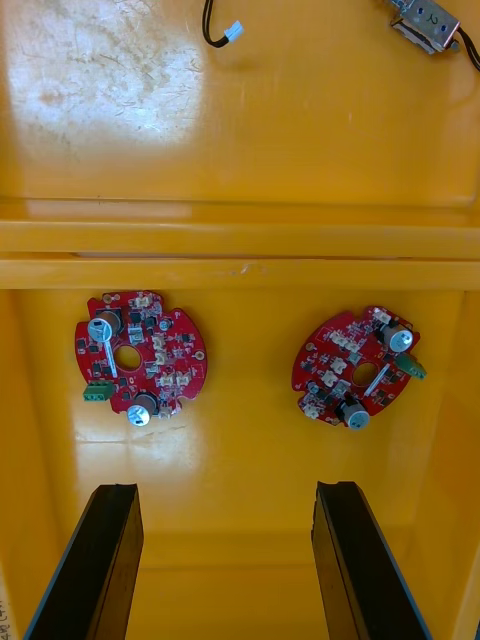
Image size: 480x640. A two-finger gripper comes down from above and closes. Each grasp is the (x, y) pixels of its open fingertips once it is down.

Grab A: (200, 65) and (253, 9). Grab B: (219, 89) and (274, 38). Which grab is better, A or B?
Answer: A

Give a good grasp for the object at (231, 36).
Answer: [[191, 69], [264, 8]]

